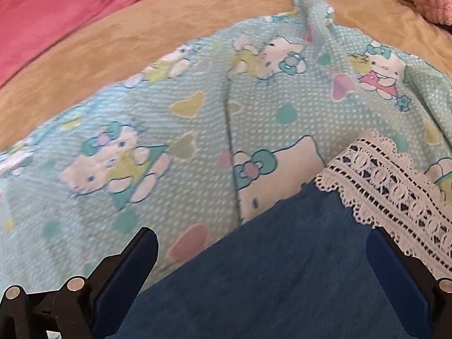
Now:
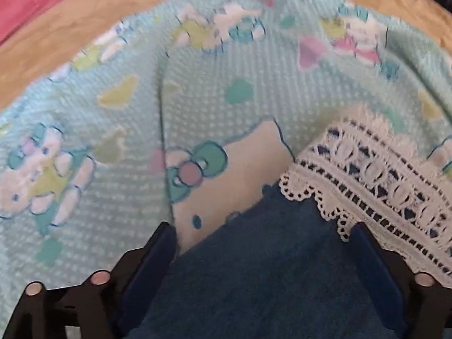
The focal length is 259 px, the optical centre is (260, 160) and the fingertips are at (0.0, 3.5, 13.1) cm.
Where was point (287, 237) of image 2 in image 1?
[318, 215]
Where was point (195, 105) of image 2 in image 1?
[253, 121]
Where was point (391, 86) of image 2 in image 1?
[402, 116]
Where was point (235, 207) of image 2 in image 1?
[282, 195]
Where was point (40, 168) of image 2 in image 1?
[117, 157]
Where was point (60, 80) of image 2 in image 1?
[132, 87]
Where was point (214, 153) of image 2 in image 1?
[267, 157]
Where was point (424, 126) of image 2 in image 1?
[424, 149]
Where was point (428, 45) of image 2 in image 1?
[437, 82]
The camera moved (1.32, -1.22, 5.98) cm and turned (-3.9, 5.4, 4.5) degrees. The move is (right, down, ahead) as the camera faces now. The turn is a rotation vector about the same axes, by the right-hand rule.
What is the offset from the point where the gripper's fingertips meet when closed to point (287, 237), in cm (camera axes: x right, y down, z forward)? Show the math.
Same point in image 1: (318, 215)
Lens distortion: small
With the camera's turn undone = (318, 215) rotated by (3.9, -5.4, -4.5) degrees = (296, 192)
Disparity in y = 192 - 237 = -45 px
Pixels from centre = 192 - 160 = 32 px
Depth = (focal length * move down - pixels from centre * move ahead) / disparity = (259 * (-1.22) - 32 * 5.98) / (-45) = (-315.98 - 191.36) / (-45) = -507.34 / (-45) = 11.3 cm
Right of the camera = (x - centre x) * depth / focal length = (287 - 260) * 11.3 / 259 = 1.2 cm
Down from the camera = (y - centre y) * depth / focal length = (237 - 160) * 11.3 / 259 = 3.4 cm
From the fingertips = (right, down, depth) - fingertips = (1.2, 3.4, 11.3) - (0.0, 3.5, 13.1) = (1.2, -0.1, -1.8) cm
Is that point where the fingertips would close? yes
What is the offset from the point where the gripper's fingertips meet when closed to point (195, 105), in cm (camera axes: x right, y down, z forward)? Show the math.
Same point in image 1: (253, 121)
Lens distortion: too large to triangulate
Estimated depth: about 17.1 cm
Right of the camera: about -4.4 cm
Down from the camera: about -3.8 cm
From the fingertips = (right, down, depth) - fingertips = (-4.4, -3.8, 17.1) - (0.0, 3.5, 13.1) = (-4.4, -7.3, 4.0) cm
Is that point where the fingertips would close? no
